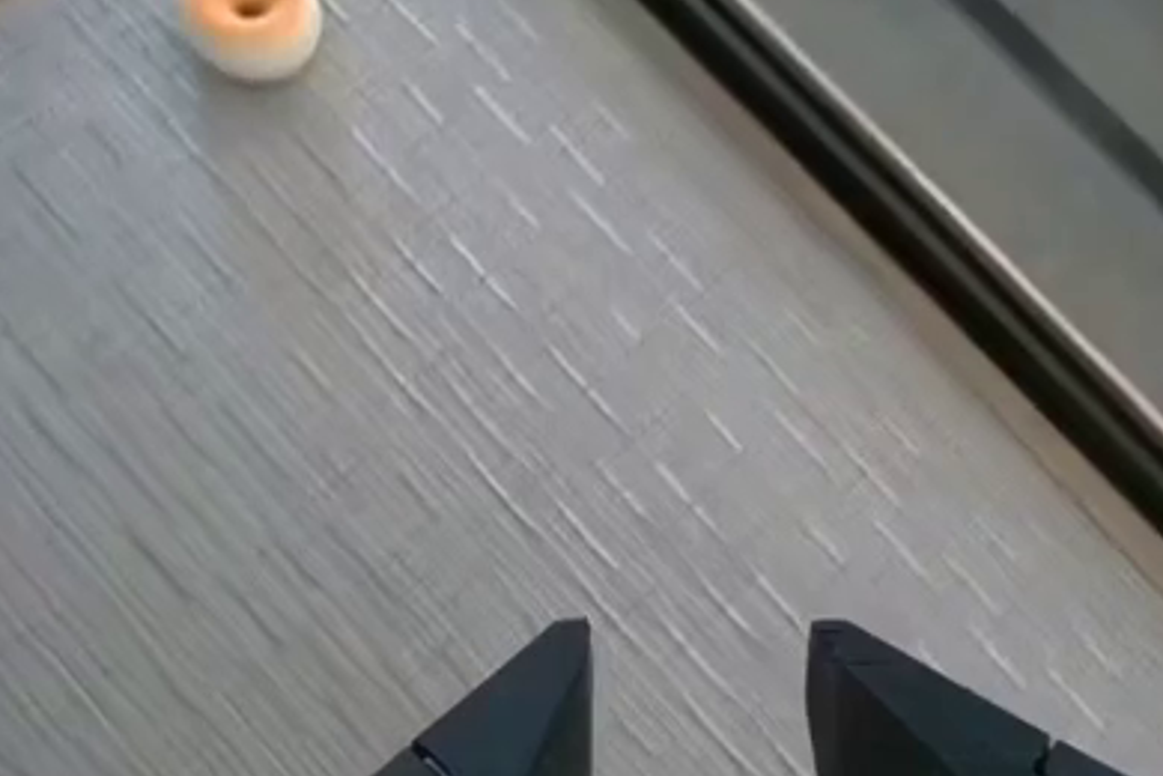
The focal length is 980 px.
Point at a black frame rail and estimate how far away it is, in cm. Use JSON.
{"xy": [1021, 335], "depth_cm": 37.5}
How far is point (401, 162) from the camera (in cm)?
35.6
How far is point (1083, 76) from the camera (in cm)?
159.1
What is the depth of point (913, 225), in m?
0.376
